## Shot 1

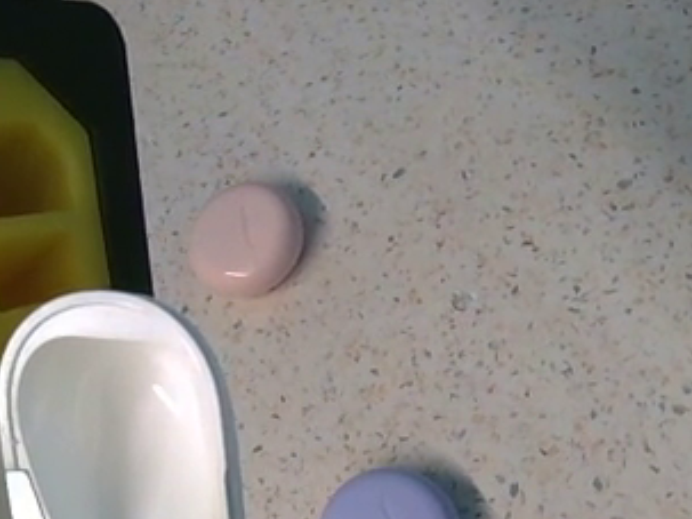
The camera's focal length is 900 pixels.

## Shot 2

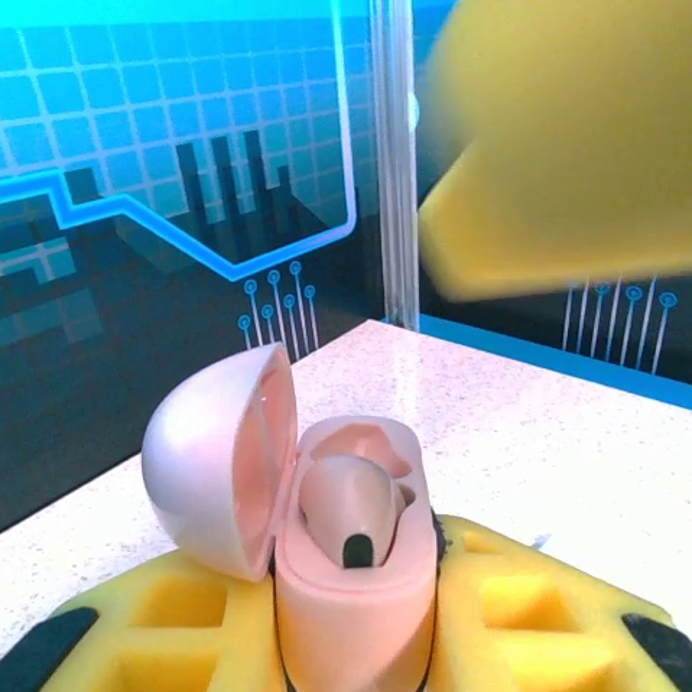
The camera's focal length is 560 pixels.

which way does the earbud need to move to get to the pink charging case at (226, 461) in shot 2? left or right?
left
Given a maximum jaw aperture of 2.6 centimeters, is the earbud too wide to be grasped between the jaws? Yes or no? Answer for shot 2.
no
